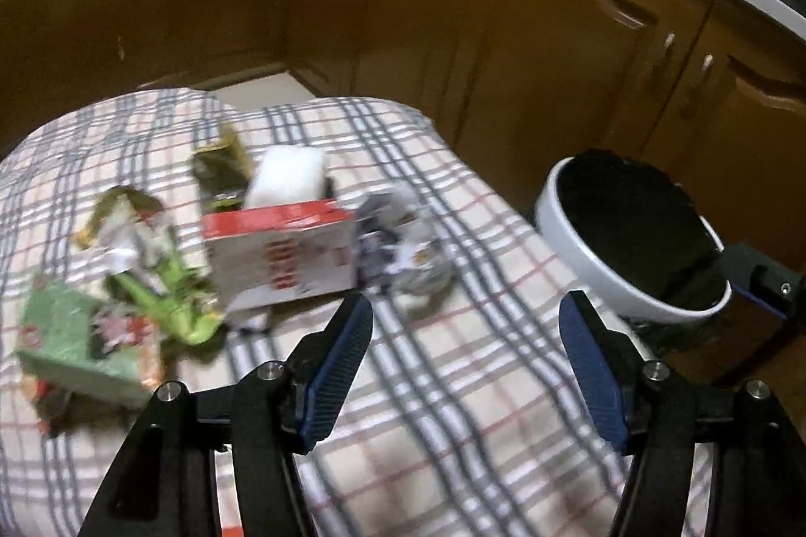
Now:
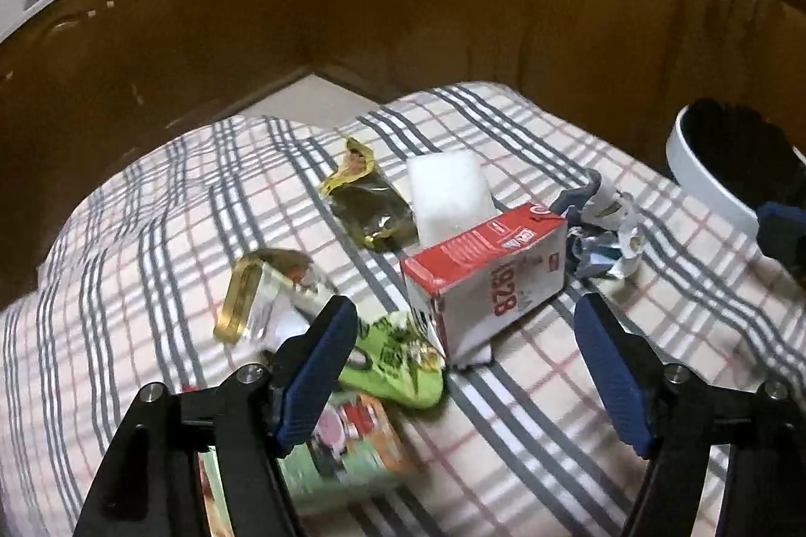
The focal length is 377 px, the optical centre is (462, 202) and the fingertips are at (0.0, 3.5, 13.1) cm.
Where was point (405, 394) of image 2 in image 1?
[179, 328]
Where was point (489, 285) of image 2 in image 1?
[264, 255]
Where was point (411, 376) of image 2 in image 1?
[191, 316]
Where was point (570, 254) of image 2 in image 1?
[358, 253]
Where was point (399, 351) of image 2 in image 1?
[187, 292]
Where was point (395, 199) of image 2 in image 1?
[248, 178]
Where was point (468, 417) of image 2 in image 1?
[230, 371]
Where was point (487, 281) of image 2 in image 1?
[262, 250]
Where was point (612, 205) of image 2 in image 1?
[407, 215]
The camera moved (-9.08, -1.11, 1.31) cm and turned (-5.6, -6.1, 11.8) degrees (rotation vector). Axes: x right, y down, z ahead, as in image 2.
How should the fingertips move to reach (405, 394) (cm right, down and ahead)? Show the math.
Same point in image 1: (179, 328)
Lens distortion: too large to triangulate
Depth ≈ 15.8 cm
Right of the camera ≈ -2.6 cm
Down from the camera ≈ 8.9 cm
From the fingertips = (right, down, depth) - fingertips = (-2.6, 8.9, 15.8) - (0.0, 3.5, 13.1) = (-2.6, 5.4, 2.7) cm
Between the fingers? no
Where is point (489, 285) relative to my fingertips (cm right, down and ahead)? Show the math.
Same point in image 1: (264, 255)
Lens distortion: too large to triangulate
Depth ≈ 17.5 cm
Right of the camera = (x - centre x) * depth / focal length = (489 - 462) * 17.5 / 377 = 1.3 cm
Down from the camera = (y - centre y) * depth / focal length = (285 - 202) * 17.5 / 377 = 3.9 cm
From the fingertips = (right, down, depth) - fingertips = (1.3, 3.9, 17.5) - (0.0, 3.5, 13.1) = (1.3, 0.4, 4.4) cm
Between the fingers? no
